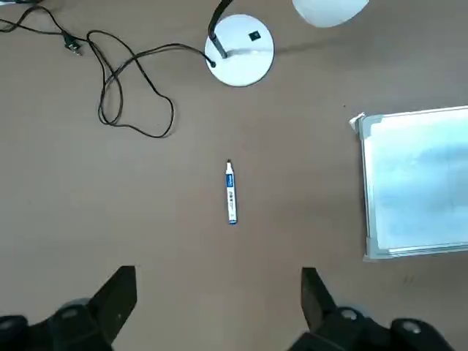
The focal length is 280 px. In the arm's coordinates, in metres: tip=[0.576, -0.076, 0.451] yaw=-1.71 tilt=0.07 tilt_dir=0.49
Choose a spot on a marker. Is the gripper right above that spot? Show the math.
Marker: at (231, 191)
Going straight down, the gripper lands at: (243, 188)
Gap right in the image ≈ -0.025 m
Gap up in the image ≈ -0.008 m
Image right, in the arm's axes = (cos(yaw), sin(yaw)) = (cos(-1.71), sin(-1.71)) = (-0.139, -0.990)
Image up, in the arm's axes = (-sin(yaw), cos(yaw)) = (0.990, -0.139)
Move = gap right × image right + gap up × image up = -0.025 × (-0.139, -0.990) + (-0.008) × (0.990, -0.139) = (-0.004, 0.026) m
Target = tip + move = (0.576, -0.076) + (-0.004, 0.026) = (0.572, -0.050) m
Length of the move = √((-0.004)² + 0.026²) = 0.026 m
Lined up (within 0.02 m)? 0.026 ≥ 0.02, so no
